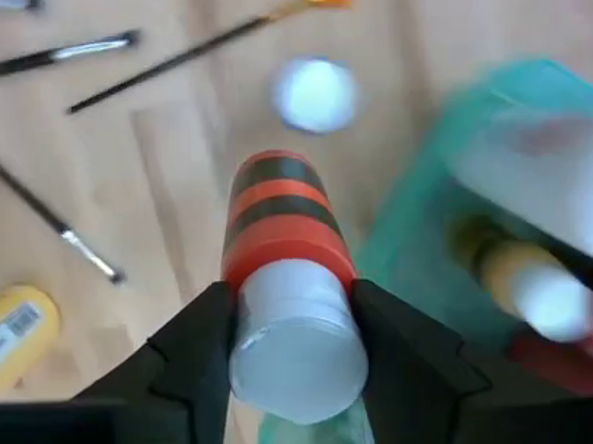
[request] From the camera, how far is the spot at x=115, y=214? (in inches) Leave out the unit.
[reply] 11.5
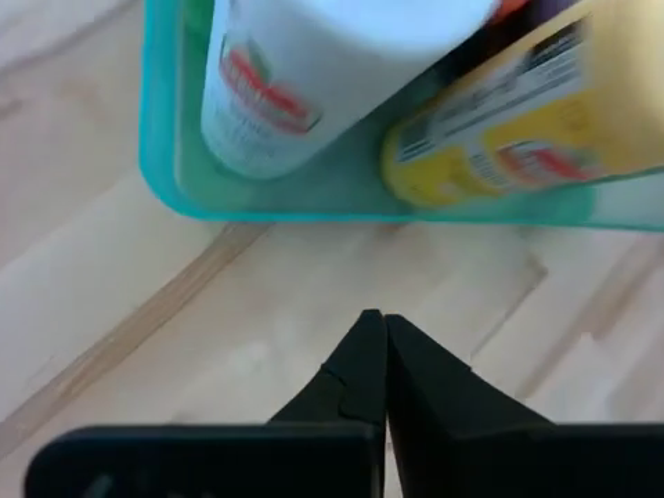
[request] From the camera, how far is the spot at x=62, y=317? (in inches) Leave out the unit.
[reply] 7.0
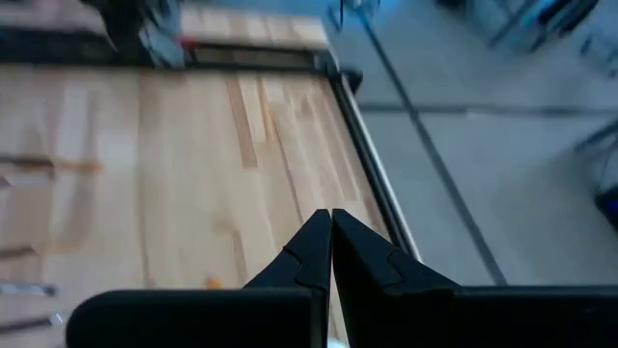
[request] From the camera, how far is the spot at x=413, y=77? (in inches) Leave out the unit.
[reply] 90.6
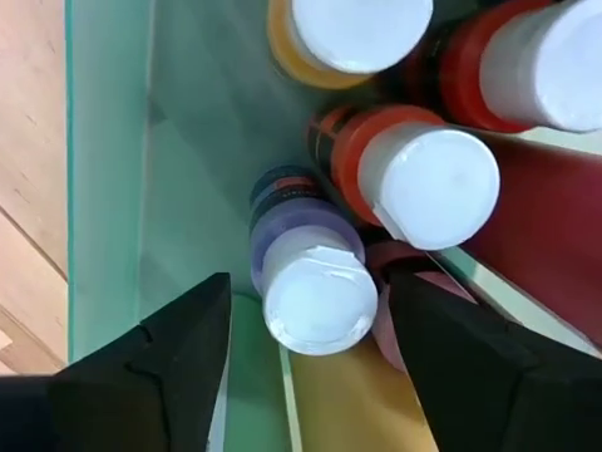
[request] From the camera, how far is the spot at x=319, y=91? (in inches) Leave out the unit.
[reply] 6.8
